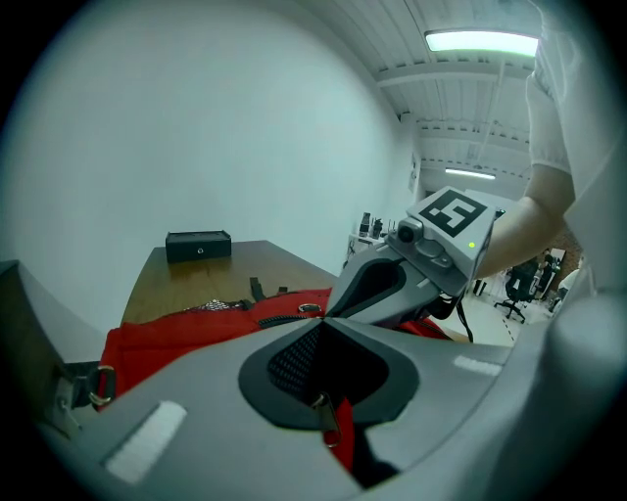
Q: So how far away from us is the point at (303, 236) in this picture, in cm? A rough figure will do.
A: The estimated depth of the point at (303, 236) from the camera is 110 cm.
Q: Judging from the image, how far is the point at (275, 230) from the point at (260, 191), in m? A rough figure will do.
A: The distance separating the point at (275, 230) and the point at (260, 191) is roughly 0.26 m.
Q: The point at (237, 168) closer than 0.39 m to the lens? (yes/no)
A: no
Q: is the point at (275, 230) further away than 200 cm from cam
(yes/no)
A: no
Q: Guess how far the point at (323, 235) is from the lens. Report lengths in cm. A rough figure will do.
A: From the lens, the point at (323, 235) is about 126 cm away.
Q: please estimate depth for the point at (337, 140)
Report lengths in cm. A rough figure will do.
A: From the viewpoint of this photo, the point at (337, 140) is 103 cm away.
